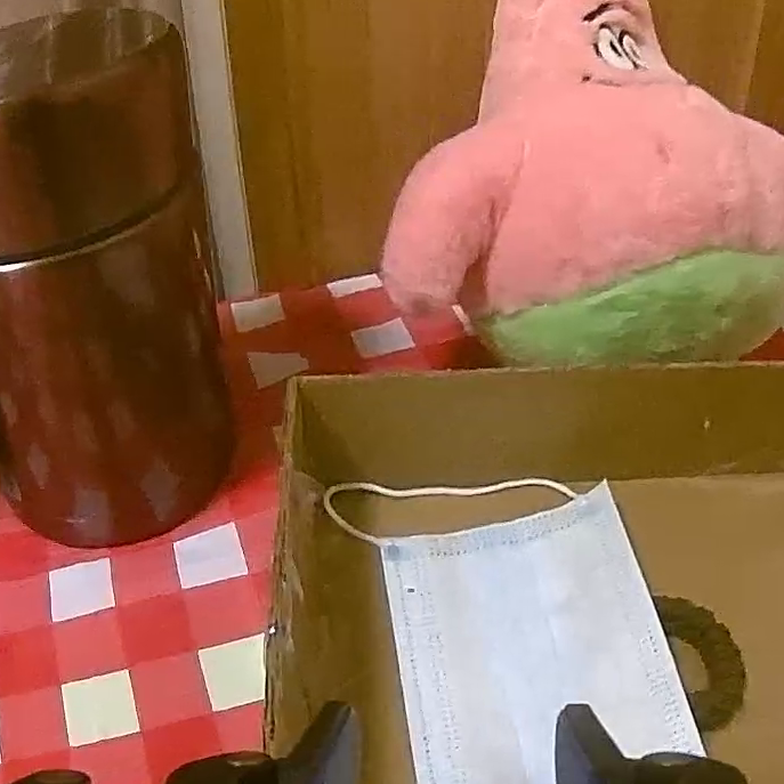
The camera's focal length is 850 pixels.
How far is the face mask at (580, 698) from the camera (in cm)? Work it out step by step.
True size ≈ 9.1 cm
Endpoints: (411, 745), (677, 672)
Size in pixels = √((677 - 411)² + (745 - 672)²) = 276 px
Distance = focal length × true size / size in pixels = 850 × 9.1 / 276 = 28.0 cm
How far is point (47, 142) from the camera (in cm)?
21.7
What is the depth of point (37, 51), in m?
0.225
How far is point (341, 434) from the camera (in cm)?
32.1
